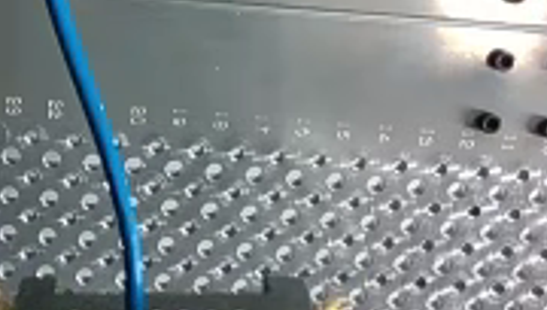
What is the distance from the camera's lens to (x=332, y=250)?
46.8 centimetres

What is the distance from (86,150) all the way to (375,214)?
5.78 inches

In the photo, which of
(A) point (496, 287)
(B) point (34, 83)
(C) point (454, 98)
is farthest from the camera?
(A) point (496, 287)

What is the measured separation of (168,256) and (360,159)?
0.11 metres

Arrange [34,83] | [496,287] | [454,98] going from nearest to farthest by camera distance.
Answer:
[34,83] < [454,98] < [496,287]

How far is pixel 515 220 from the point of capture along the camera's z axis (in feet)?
1.56

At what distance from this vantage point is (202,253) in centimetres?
46.0

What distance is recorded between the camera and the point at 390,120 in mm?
454

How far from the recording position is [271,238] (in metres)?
0.46

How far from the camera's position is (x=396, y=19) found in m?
0.44

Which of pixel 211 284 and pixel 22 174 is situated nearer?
pixel 22 174

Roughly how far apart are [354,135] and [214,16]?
0.09 meters

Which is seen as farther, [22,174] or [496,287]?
[496,287]

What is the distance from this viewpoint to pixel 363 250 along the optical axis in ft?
1.54

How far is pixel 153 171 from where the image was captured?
444 millimetres

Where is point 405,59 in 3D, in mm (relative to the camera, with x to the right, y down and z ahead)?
(61, -45, 448)

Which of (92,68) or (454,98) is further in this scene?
(454,98)

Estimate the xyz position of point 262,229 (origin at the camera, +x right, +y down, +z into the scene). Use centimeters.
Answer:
(-0.5, 3.7, 46.0)

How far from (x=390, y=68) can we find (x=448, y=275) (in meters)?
0.11

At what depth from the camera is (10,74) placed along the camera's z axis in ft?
1.39

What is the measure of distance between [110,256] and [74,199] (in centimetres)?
3.6

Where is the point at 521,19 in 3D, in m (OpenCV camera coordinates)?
(0.113, -0.062, 0.451)

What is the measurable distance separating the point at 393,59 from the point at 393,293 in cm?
12.0
